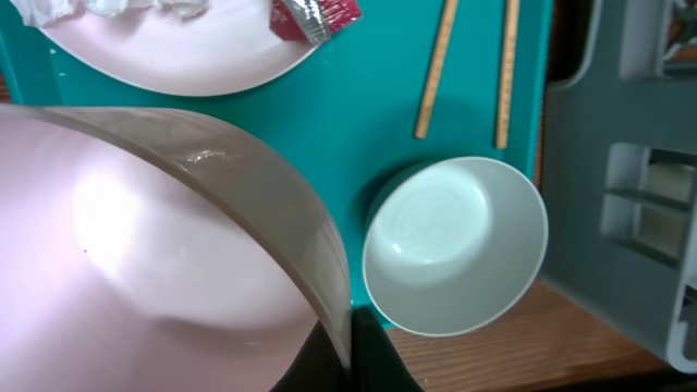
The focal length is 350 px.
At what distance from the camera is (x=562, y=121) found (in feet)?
0.780

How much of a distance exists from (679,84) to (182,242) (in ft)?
0.768

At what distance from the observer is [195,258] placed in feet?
0.435

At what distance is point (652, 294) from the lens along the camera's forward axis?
199mm

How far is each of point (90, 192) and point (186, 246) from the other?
0.117 ft

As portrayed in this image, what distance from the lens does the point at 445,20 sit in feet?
0.699

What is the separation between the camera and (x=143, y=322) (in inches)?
5.18

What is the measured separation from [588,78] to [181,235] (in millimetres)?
239

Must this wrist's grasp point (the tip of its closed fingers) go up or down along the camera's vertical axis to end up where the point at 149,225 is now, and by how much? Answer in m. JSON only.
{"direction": "up", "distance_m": 0.023}

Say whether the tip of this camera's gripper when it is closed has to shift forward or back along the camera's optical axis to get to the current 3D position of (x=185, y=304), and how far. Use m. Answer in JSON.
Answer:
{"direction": "forward", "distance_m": 0.042}

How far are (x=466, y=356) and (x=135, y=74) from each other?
1.049 feet

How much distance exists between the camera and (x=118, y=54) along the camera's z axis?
18.6 cm

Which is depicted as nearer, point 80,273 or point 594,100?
point 80,273

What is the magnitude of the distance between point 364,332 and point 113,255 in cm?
10.4

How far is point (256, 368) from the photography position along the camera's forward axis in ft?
0.429

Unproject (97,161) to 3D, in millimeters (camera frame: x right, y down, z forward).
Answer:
(-78, -11, 108)

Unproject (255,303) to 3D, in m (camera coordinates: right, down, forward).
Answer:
(-0.035, 0.040, 0.132)

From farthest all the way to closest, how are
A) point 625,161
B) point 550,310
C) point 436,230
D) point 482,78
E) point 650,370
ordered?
point 650,370 → point 550,310 → point 436,230 → point 482,78 → point 625,161

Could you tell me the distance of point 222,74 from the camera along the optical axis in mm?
200

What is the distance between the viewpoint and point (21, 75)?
0.182 meters

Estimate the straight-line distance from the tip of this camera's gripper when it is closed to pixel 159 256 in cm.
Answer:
8.2

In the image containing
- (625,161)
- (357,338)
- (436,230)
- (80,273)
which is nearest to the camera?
(357,338)

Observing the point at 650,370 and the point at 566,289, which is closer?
the point at 566,289

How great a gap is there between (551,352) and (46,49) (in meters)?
0.433

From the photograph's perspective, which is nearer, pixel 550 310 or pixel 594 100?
pixel 594 100

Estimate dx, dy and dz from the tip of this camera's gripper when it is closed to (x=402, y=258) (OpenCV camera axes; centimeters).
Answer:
(3.9, 1.1, 16.3)

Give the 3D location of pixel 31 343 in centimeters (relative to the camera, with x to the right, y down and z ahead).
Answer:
(-9.8, 4.5, 10.8)
